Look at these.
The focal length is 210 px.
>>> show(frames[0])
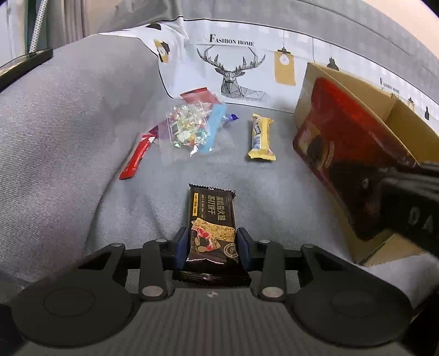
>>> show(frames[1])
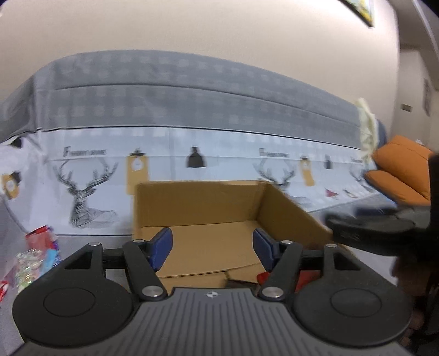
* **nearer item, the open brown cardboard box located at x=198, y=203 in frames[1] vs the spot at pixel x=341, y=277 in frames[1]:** spot at pixel x=341, y=277 in frames[1]
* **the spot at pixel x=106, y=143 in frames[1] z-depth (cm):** 52
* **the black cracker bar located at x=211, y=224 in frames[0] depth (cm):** 16
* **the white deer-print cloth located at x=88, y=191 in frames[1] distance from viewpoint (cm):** 47
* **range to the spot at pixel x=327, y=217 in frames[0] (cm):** 24
